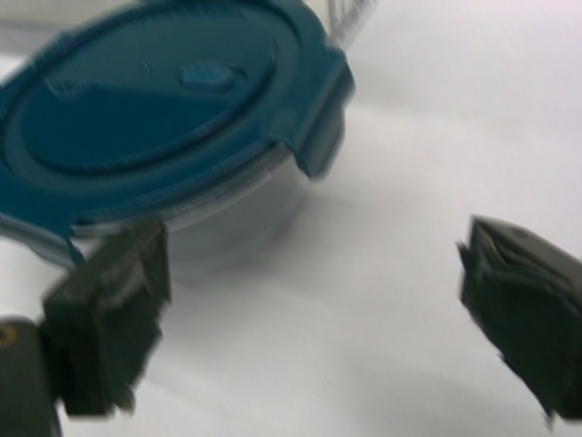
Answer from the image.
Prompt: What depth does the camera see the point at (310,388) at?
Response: 147 mm

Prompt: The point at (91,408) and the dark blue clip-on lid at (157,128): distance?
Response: 99 mm

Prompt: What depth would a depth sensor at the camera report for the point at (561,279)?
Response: 69 mm

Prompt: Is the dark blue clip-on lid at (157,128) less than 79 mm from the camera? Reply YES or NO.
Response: NO

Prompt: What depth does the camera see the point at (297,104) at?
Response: 136 mm

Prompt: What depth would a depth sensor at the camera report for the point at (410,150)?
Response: 208 mm

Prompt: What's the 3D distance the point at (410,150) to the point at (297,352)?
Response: 118 mm

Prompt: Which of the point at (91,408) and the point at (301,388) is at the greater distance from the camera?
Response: The point at (301,388)

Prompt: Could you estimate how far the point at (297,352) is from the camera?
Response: 156 mm

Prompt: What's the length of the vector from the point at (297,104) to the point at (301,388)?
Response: 103 mm

